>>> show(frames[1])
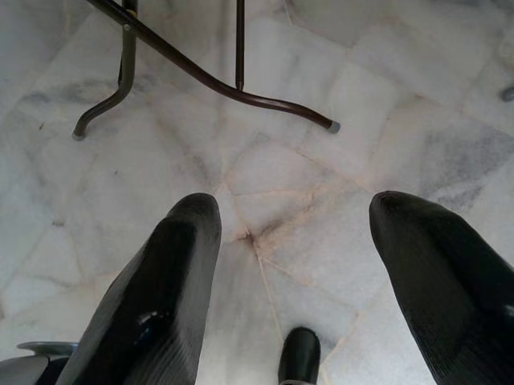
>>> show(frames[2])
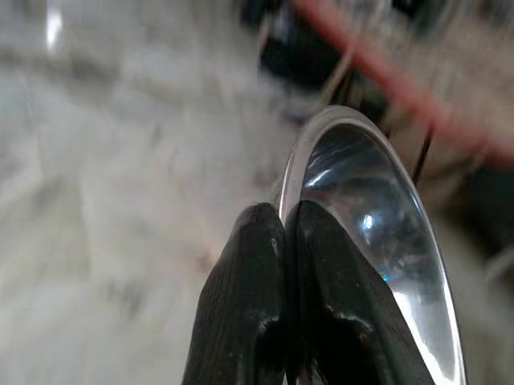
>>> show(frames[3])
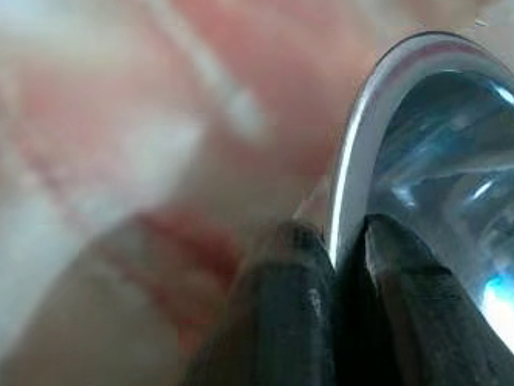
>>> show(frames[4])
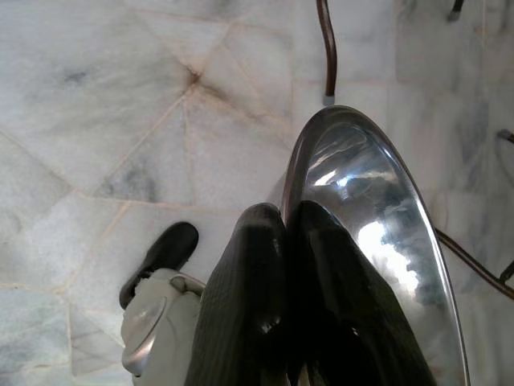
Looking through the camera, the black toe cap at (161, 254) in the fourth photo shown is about 58.6 cm away.
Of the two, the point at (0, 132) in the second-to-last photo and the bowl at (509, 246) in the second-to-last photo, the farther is the bowl at (509, 246) in the second-to-last photo.
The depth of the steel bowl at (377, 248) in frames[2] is 19.9 cm.
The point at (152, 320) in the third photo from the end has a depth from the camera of 81.7 cm.
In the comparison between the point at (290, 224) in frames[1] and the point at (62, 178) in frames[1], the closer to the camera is the point at (290, 224) in frames[1].
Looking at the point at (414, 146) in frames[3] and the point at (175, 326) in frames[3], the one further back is the point at (414, 146) in frames[3].
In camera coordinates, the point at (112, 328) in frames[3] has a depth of 12.8 cm.
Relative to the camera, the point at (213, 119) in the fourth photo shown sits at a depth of 67.1 cm.
